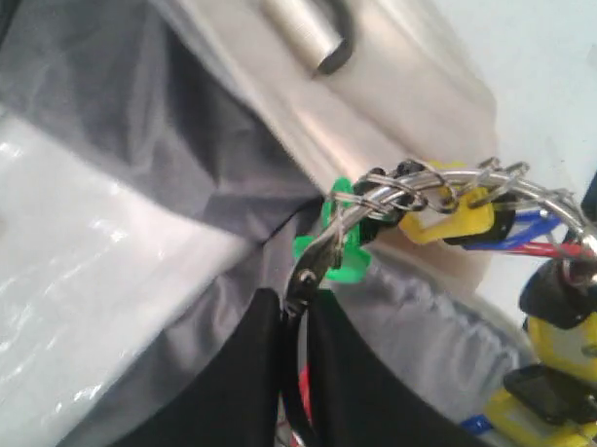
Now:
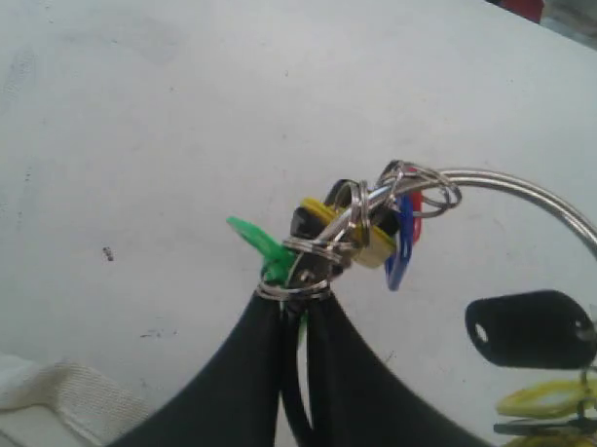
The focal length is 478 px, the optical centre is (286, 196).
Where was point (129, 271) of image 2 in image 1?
out of view
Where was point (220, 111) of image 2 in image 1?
out of view
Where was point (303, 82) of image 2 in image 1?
out of view
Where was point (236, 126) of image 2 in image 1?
out of view
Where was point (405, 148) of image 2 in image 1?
out of view
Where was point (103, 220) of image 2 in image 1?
out of view
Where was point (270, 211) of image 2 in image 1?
out of view
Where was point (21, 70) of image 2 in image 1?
out of view
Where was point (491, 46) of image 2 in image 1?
out of view
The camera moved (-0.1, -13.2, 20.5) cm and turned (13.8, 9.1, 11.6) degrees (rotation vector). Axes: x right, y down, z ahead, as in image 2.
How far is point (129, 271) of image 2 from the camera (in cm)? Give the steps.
In image 1: out of view, so can't triangulate
Depth by eye ≈ 22.1 cm
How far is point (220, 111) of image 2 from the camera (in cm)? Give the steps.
In image 1: out of view, so can't triangulate
Depth by eye ≈ 27.8 cm
